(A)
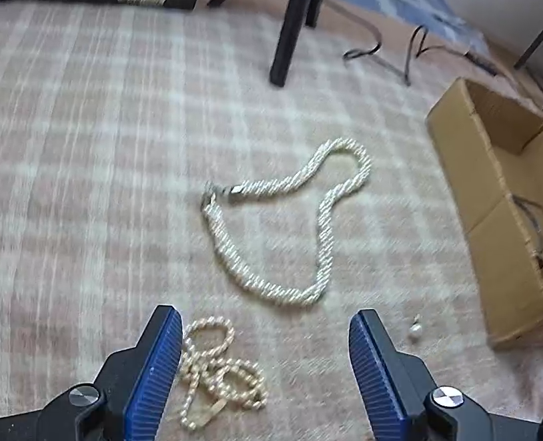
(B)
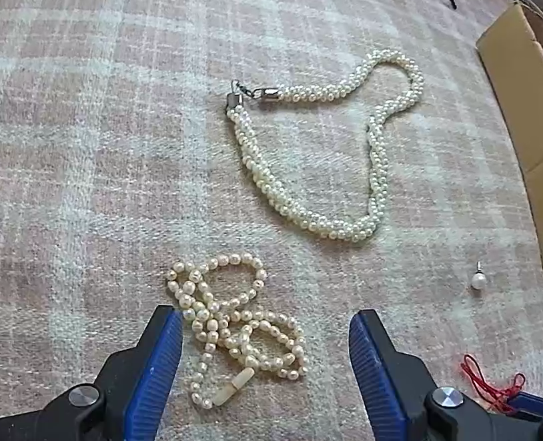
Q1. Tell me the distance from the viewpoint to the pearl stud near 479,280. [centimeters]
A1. 20.3 cm.

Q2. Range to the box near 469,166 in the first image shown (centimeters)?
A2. 32.7 cm.

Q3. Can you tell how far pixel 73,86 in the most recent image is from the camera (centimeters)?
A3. 16.5 cm.

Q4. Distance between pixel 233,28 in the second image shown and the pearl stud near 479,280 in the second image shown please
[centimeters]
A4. 19.8 cm.

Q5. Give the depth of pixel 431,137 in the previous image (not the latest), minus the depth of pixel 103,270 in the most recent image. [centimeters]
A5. 25.0 cm.

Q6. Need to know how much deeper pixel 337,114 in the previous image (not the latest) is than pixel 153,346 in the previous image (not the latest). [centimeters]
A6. 25.7 cm.

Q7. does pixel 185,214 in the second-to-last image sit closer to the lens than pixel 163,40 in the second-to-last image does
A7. Yes.

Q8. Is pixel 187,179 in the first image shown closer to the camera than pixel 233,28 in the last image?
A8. No.

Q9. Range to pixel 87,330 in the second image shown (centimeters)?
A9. 13.1 cm.

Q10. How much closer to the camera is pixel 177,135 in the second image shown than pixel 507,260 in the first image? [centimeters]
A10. 9.4 cm.

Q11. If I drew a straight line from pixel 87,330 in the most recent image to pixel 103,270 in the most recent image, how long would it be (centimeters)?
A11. 2.3 cm.

